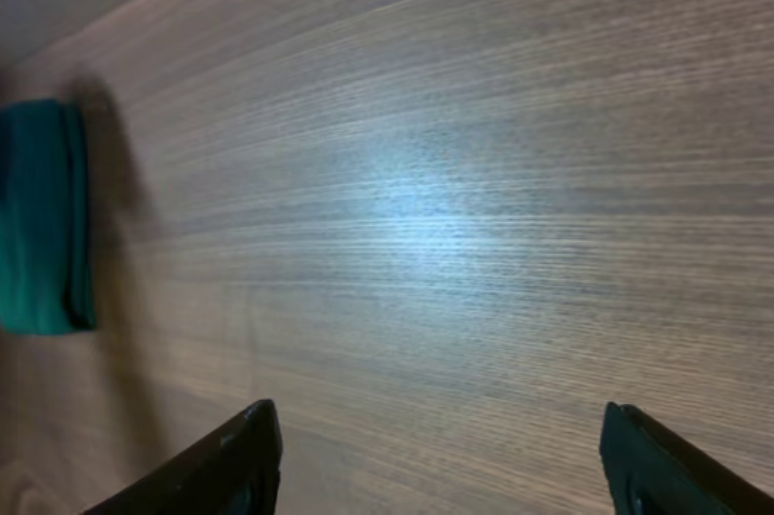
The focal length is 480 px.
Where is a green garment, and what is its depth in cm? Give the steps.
Pixel: (40, 266)
Endpoints: (31, 100), (43, 333)
Span in pixels = sqrt((43 - 31)^2 + (333 - 100)^2) = 233 px
Real span ≈ 25.4 cm
Depth = focal length * real span / span in pixels = 480 * 25.4 / 233 = 52.3 cm
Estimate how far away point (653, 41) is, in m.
0.216
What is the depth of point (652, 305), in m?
0.218
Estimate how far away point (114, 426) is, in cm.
50.0
